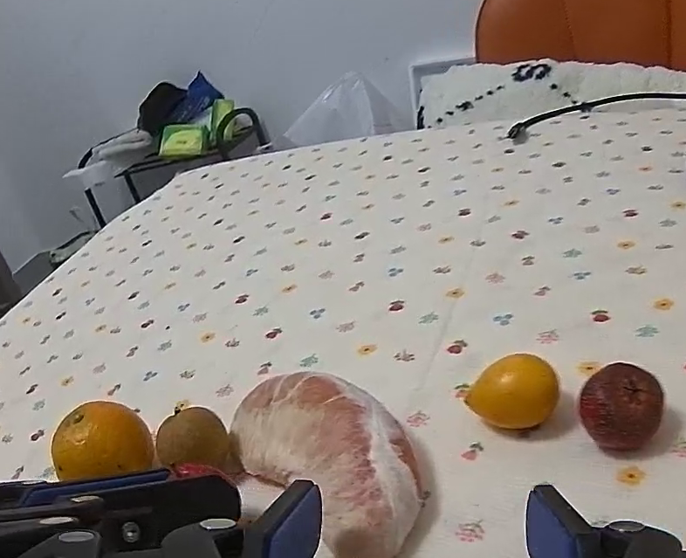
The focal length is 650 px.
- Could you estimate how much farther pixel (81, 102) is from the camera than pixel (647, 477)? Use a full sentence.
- How much farther pixel (81, 102) is than pixel (647, 477) from the camera: 202.4 cm.
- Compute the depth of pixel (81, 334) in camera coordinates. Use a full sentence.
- Pixel (81, 334) is at a depth of 35.9 cm.
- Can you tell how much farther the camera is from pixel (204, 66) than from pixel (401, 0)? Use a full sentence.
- The distance from the camera to pixel (204, 66) exceeds that to pixel (401, 0) by 32.2 cm.
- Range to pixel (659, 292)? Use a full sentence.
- Along the camera's viewing axis, pixel (659, 292) is 23.7 cm out.
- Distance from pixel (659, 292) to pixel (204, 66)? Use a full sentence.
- A straight line from pixel (204, 66) to pixel (659, 292) would be 191.7 cm long.
